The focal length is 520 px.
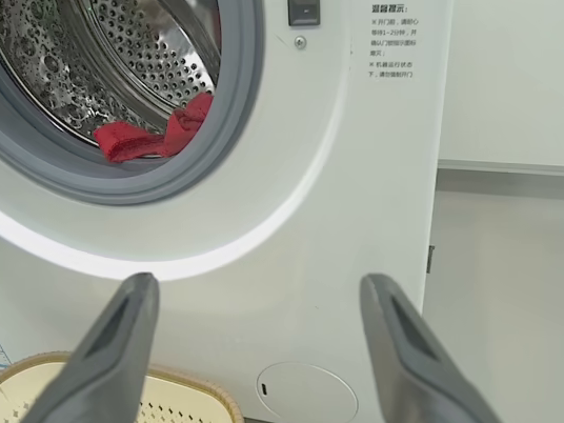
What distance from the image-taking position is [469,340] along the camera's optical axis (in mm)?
694

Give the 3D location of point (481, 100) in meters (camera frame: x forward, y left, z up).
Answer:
(0.918, -0.332, 0.186)

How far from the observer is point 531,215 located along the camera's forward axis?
3.094 feet

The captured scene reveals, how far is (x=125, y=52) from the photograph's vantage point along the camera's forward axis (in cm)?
75.9

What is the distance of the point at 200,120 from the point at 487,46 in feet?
1.876

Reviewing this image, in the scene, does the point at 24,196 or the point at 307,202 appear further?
the point at 24,196

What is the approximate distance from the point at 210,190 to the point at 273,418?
10.65 inches

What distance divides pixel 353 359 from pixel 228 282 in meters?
0.133

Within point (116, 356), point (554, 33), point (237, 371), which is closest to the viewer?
point (116, 356)

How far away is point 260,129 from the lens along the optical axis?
1.301ft

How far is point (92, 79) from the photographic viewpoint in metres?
0.735

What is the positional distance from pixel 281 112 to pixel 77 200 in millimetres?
223

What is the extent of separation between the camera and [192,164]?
1.382 ft

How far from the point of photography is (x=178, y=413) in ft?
1.617

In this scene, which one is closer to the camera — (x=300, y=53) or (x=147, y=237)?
(x=300, y=53)

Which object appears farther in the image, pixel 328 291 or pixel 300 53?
pixel 328 291

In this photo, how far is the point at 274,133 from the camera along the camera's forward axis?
0.395m

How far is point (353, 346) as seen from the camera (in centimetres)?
46.6

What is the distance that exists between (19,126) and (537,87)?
2.570 feet

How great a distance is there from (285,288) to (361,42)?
0.212m

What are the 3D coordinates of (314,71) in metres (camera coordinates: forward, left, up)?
(0.364, -0.021, 0.096)

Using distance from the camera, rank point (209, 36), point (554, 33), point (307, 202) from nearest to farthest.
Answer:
point (307, 202) → point (209, 36) → point (554, 33)

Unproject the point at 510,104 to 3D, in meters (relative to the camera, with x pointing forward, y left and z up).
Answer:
(0.908, -0.377, 0.176)
